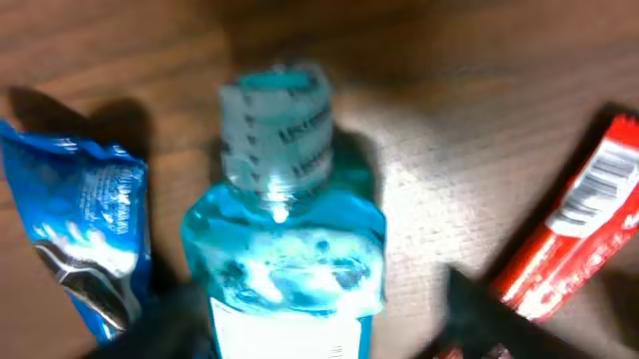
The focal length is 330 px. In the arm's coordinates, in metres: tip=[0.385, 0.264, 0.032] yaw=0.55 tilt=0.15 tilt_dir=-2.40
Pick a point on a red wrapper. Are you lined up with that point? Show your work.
Red wrapper: pixel (589, 227)
Where the gripper would land: (332, 218)
Error right in the image: about 0.088 m
Error up in the image: about 0.011 m (as if seen from straight overhead; perspective puts the point's pixel below the landing spot)
Image right, in the arm's axes = (cos(yaw), sin(yaw)) = (cos(0.55), sin(0.55)) = (0.853, 0.523)
Image up, in the arm's axes = (-sin(yaw), cos(yaw)) = (-0.523, 0.853)
Move = error right * image right + error up * image up = 0.088 * (0.853, 0.523) + 0.011 * (-0.523, 0.853) = (0.069, 0.055) m
New position = tip + move = (0.385, 0.264) + (0.069, 0.055) = (0.454, 0.319) m
Length of the move = sqrt(0.069^2 + 0.055^2) = 0.088 m
Lined up (within 0.02 m)? 0.088 >= 0.02, so no
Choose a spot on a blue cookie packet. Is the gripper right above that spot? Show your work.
Blue cookie packet: pixel (76, 179)
Where the gripper would land: (332, 218)
Error right in the image: about -0.090 m
Error up in the image: about 0.021 m
Image right, in the arm's axes = (cos(yaw), sin(yaw)) = (cos(0.55), sin(0.55)) = (0.853, 0.523)
Image up, in the arm's axes = (-sin(yaw), cos(yaw)) = (-0.523, 0.853)
Move = error right * image right + error up * image up = -0.090 * (0.853, 0.523) + 0.021 * (-0.523, 0.853) = (-0.088, -0.029) m
New position = tip + move = (0.385, 0.264) + (-0.088, -0.029) = (0.297, 0.235) m
Length of the move = sqrt((-0.088)^2 + (-0.029)^2) = 0.093 m
Lined up (within 0.02 m)? 0.093 >= 0.02, so no
